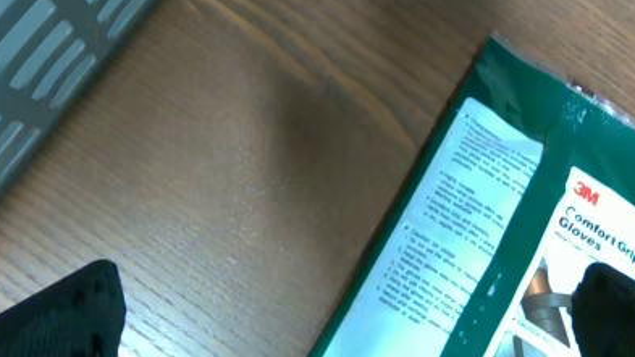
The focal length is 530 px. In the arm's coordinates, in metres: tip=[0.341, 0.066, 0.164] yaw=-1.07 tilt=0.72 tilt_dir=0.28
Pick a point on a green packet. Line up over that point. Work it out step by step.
Green packet: at (538, 196)
Where the gripper would land: (275, 257)
Offset right in the image ≈ 0.136 m
Offset up in the image ≈ 0.033 m
Image right, in the arm's axes = (cos(yaw), sin(yaw)) = (cos(-1.07), sin(-1.07)) = (0.480, -0.877)
Image up, in the arm's axes = (-sin(yaw), cos(yaw)) = (0.877, 0.480)
Move = offset right · image right + offset up · image up = 0.136 · (0.480, -0.877) + 0.033 · (0.877, 0.480) = (0.094, -0.103) m
Goal = tip + move = (0.341, 0.066) + (0.094, -0.103) = (0.435, -0.037) m
Distance to move = √(0.094² + (-0.103)²) = 0.139 m
Lined up already (within 0.02 m)? 0.139 ≥ 0.02, so no
